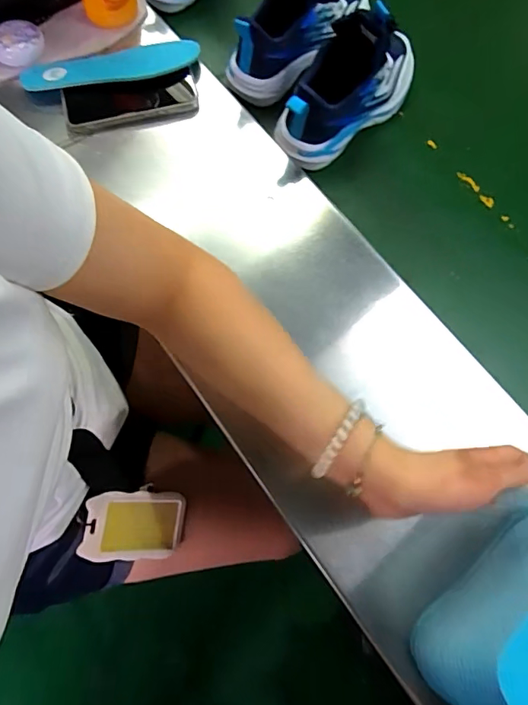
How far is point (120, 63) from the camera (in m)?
0.548
